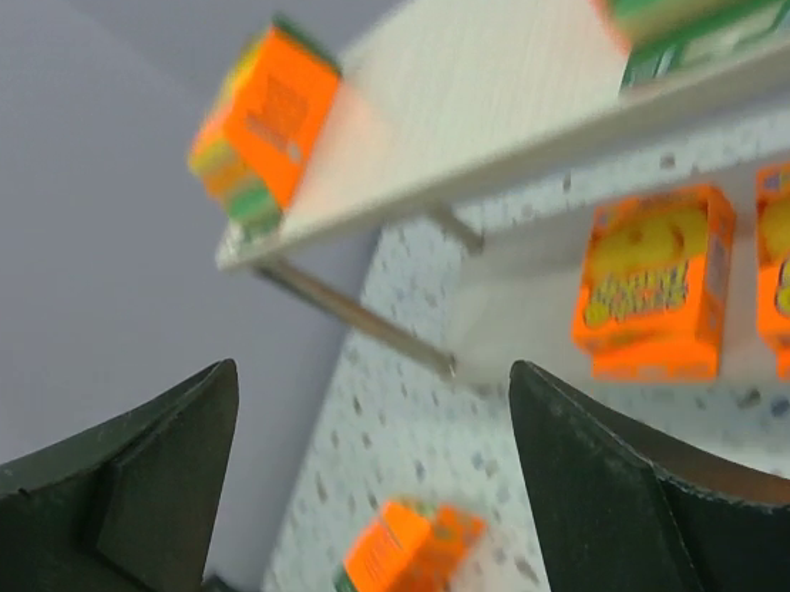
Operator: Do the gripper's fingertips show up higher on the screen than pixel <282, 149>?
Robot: no
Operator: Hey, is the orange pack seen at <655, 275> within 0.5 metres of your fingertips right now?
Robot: yes
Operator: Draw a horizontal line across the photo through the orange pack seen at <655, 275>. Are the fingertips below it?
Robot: yes
